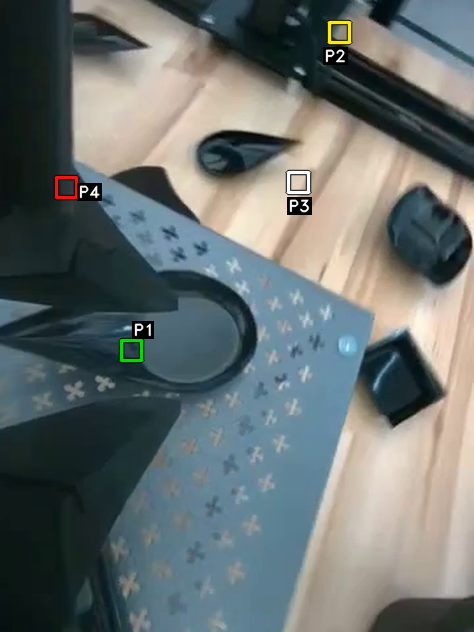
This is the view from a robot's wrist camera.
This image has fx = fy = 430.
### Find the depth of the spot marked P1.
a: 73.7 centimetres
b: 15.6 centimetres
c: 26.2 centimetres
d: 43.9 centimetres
b

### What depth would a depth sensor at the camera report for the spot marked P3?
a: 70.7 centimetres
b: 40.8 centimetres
b

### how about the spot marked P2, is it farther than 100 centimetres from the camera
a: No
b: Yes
a

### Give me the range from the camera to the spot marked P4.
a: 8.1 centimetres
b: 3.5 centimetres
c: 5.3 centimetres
b

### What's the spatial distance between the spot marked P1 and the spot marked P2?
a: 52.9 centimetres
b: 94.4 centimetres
a

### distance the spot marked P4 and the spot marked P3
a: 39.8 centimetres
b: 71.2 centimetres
a

